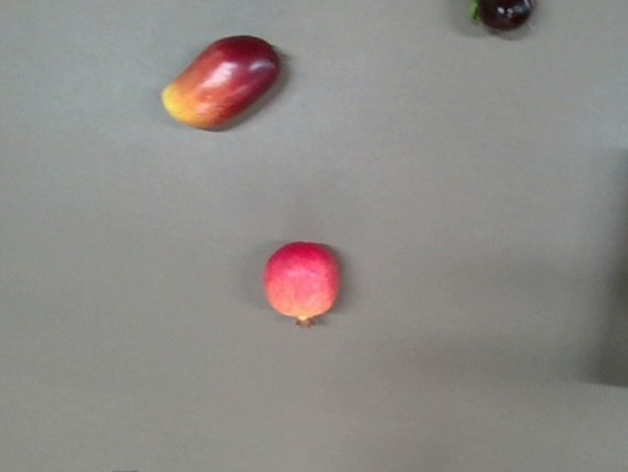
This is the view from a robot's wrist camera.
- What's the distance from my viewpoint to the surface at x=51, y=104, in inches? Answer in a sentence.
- The z-distance from the camera to the surface at x=51, y=104 is 26.1 inches.
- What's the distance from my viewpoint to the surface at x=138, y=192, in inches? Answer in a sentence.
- The z-distance from the camera to the surface at x=138, y=192 is 26.1 inches.
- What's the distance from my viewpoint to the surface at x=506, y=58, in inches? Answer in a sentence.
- The z-distance from the camera to the surface at x=506, y=58 is 23.8 inches.
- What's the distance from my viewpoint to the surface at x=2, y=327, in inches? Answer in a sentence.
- The z-distance from the camera to the surface at x=2, y=327 is 27.5 inches.
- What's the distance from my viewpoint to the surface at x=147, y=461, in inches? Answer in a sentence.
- The z-distance from the camera to the surface at x=147, y=461 is 27.5 inches.
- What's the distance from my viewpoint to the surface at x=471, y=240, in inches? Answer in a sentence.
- The z-distance from the camera to the surface at x=471, y=240 is 24.7 inches.
